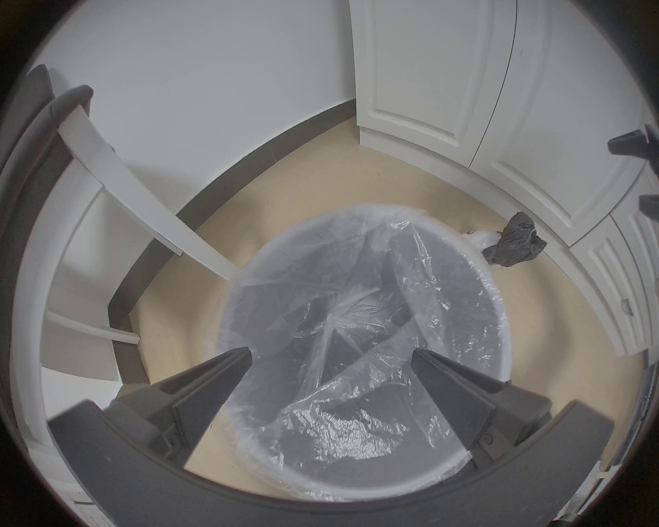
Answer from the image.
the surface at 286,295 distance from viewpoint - 16.0 centimetres
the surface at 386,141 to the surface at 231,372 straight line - 70.4 centimetres
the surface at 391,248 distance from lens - 15.5 centimetres
